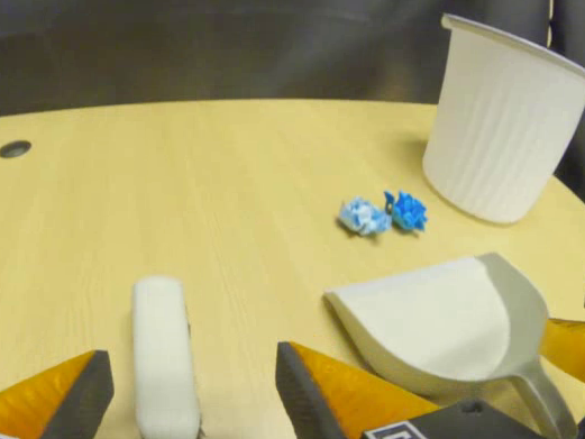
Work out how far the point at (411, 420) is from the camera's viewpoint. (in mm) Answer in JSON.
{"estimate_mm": 87}

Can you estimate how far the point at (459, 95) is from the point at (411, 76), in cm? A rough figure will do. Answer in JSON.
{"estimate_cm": 37}

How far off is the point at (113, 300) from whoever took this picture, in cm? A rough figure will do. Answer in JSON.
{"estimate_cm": 27}

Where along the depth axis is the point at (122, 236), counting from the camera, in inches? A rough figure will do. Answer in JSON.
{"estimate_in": 13}

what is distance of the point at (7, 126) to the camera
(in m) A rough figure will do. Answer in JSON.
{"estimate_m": 0.45}

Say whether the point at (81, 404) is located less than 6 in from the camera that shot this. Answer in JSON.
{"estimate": true}

